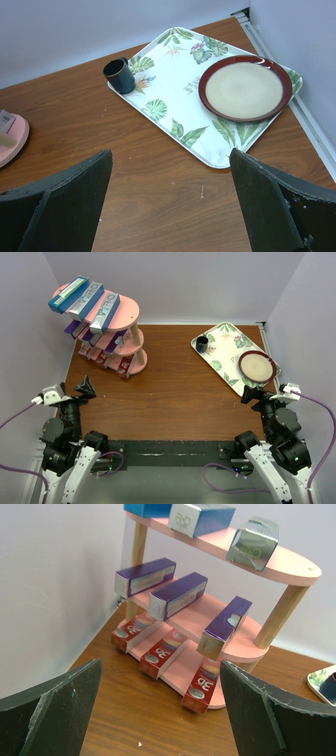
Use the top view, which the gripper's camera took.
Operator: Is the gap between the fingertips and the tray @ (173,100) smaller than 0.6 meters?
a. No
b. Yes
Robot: b
